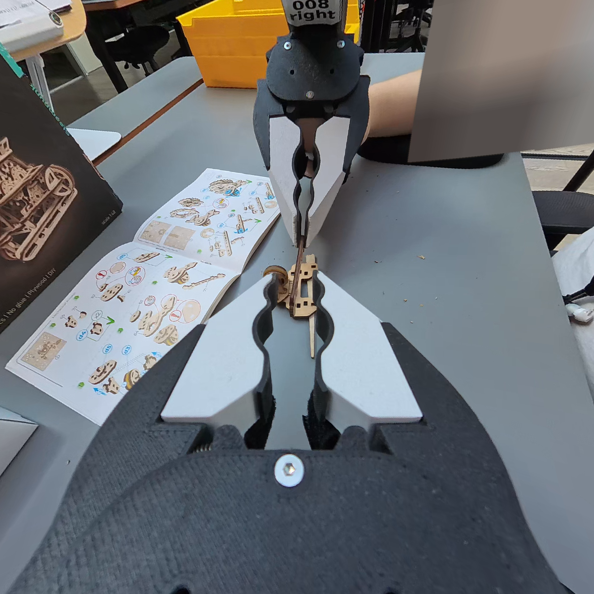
Operator: Work out whether pixel (x=367, y=252) or pixel (x=508, y=411) is the more distant one. Reply in plain English.
Robot: For pixel (x=367, y=252) versus pixel (x=508, y=411), the deeper object is pixel (x=367, y=252).
Operator: quick q: pixel (x=529, y=419) under 0.4 m from the cam?
Robot: Yes
Operator: Guess how far pixel (x=293, y=218) is from the lens. Reply in plain English.
Robot: The camera depth at pixel (x=293, y=218) is 0.198 m.
Operator: How far back from the lens is pixel (x=149, y=412)? Reply in plain English.
Robot: In camera coordinates, pixel (x=149, y=412) has a depth of 0.065 m.
Operator: Pixel (x=228, y=60) and pixel (x=575, y=567): which one is nearer to the camera? Reply in plain English.
Robot: Looking at pixel (x=228, y=60) and pixel (x=575, y=567), the camera sits closer to pixel (x=575, y=567).
Operator: Find the real distance, not the image one, between pixel (x=228, y=60) and pixel (x=367, y=252). Reply in plain English.
Robot: The estimated distance from pixel (x=367, y=252) to pixel (x=228, y=60) is 0.512 m.
